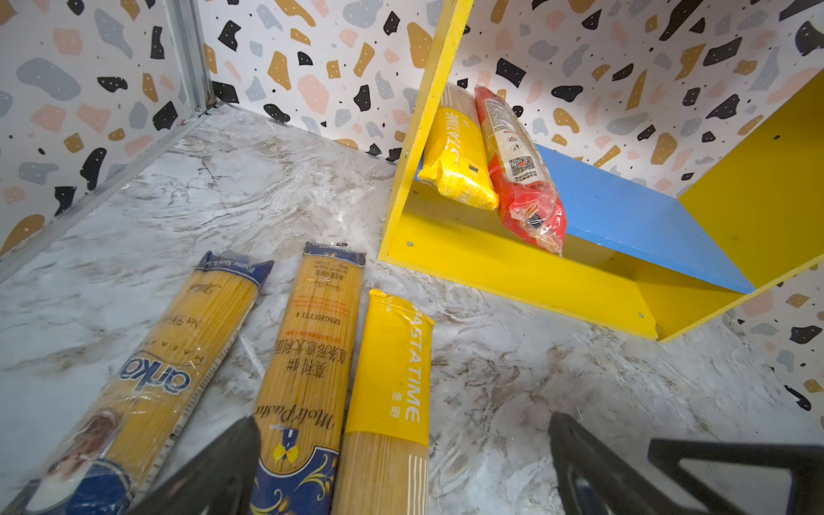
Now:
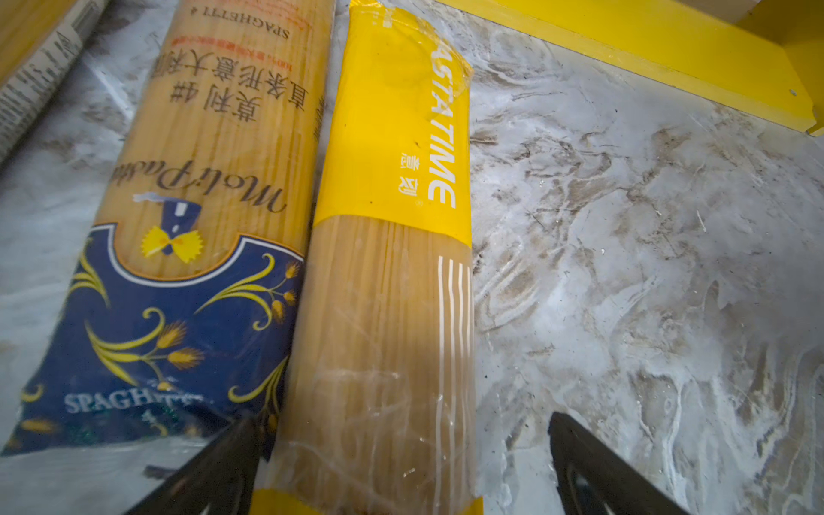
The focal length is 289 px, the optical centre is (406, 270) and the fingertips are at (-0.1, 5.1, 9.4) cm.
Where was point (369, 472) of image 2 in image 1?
out of view
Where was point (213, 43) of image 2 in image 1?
[306, 334]
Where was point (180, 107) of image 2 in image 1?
[290, 374]
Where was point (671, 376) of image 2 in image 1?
out of view
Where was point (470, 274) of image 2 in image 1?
[427, 461]
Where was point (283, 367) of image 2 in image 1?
out of view
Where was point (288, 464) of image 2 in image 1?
out of view
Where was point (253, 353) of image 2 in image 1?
[316, 514]
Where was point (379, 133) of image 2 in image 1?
[381, 379]
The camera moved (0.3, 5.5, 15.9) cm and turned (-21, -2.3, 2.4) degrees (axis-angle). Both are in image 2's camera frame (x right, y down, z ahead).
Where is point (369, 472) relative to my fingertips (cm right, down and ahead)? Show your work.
In image 1: out of view, so can't triangulate
Estimated depth ~ 9.3 cm
Right of the camera ~ -1.2 cm
Down from the camera ~ 6.1 cm
Offset = (right, down, depth) - fingertips = (-1.2, 6.1, 9.3) - (-0.1, 5.1, 9.4) = (-1.1, 1.0, -0.1) cm
Between the fingers? yes
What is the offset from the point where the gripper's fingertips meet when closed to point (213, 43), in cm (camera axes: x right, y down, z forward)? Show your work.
In image 1: (306, 334)
Lens distortion: small, but non-square pixels can throw off triangulation
Estimated depth ~ 13.5 cm
Right of the camera ~ -9.0 cm
Down from the camera ~ -10.0 cm
Offset = (right, down, depth) - fingertips = (-9.0, -10.0, 13.5) - (-0.1, 5.1, 9.4) = (-8.9, -15.1, 4.1) cm
Between the fingers? no
